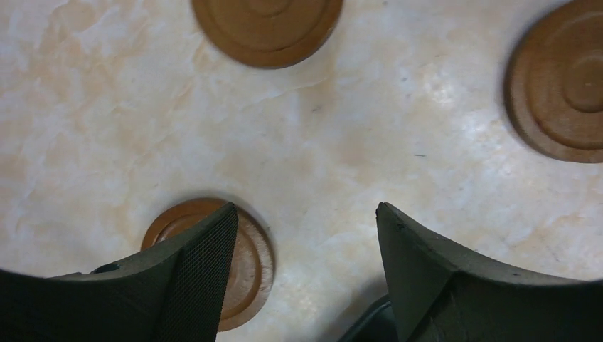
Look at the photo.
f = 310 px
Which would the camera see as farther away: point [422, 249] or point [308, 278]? Point [308, 278]
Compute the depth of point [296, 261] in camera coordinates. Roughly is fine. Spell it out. Ten inches
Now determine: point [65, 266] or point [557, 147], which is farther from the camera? Point [65, 266]
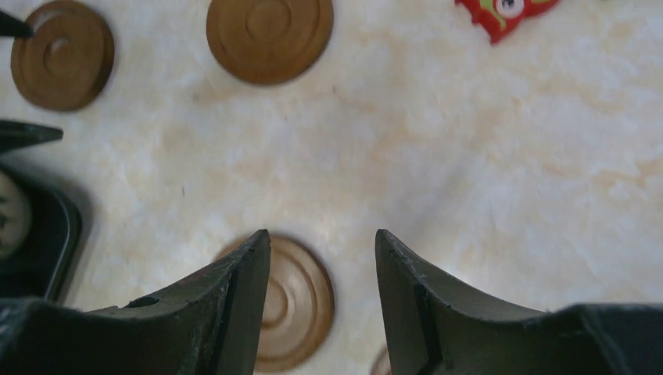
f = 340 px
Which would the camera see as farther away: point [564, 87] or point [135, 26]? Point [135, 26]
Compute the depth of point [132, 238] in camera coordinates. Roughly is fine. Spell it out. Twelve inches
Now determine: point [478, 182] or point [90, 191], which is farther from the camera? Point [90, 191]
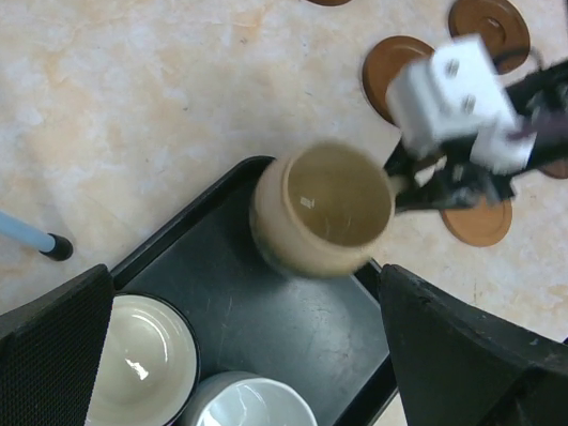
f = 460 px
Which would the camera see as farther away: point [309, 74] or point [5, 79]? Point [309, 74]
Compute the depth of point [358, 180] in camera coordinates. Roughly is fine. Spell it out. Fourteen inches
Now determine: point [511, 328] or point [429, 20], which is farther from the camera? Point [429, 20]
